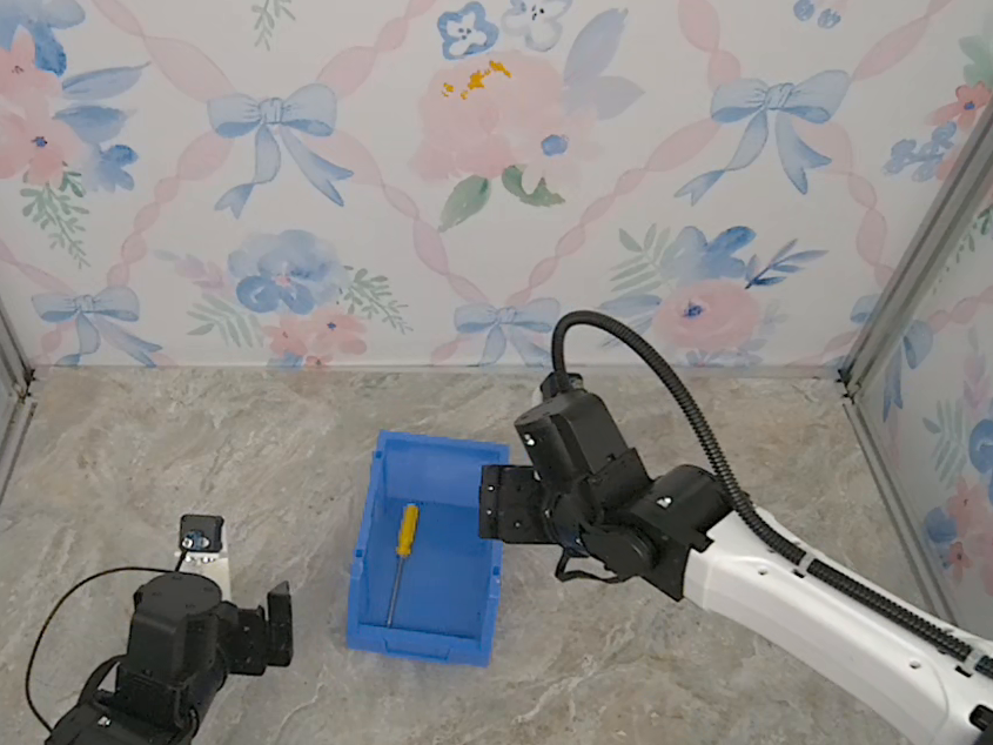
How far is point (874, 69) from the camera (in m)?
0.926
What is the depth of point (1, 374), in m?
1.224
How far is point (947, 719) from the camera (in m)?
0.454
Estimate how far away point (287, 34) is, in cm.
90.7
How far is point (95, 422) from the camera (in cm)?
117.1
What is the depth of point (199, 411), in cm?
118.5
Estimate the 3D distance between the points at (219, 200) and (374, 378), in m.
0.318
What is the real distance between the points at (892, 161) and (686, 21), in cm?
31.6
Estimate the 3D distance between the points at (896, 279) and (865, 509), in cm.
30.1
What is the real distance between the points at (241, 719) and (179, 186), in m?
0.616
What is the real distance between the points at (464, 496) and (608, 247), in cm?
36.4
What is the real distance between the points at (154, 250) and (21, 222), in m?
0.159
